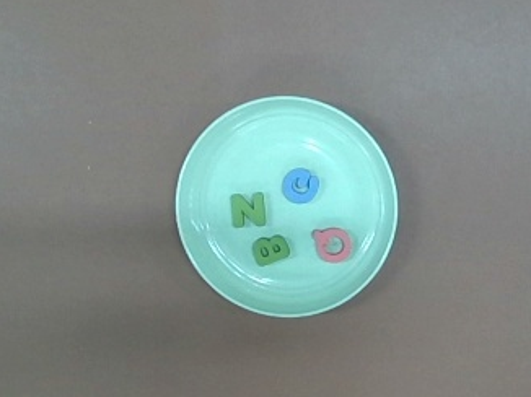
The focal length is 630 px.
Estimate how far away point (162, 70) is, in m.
0.570
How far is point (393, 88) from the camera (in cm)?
56.5
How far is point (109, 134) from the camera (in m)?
0.582
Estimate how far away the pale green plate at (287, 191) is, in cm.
56.7
